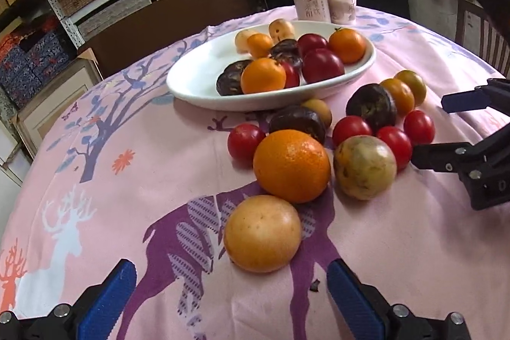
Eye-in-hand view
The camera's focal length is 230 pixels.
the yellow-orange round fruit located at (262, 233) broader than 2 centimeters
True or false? true
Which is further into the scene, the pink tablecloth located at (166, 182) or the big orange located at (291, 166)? the pink tablecloth
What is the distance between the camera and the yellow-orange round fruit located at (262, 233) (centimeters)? 11.3 centimeters
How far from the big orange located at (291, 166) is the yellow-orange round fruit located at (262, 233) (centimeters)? 3.9 centimeters
